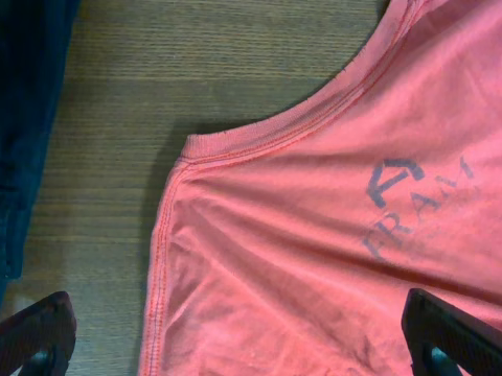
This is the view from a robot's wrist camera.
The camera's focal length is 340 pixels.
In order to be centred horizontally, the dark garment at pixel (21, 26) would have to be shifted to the right.
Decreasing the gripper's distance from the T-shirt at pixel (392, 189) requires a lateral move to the right.
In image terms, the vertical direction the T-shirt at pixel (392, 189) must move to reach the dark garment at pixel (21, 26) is up.
